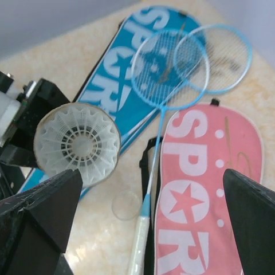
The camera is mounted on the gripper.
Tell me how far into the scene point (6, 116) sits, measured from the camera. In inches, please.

8.9 inches

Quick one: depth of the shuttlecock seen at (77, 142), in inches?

8.5 inches

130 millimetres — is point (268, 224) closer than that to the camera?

yes

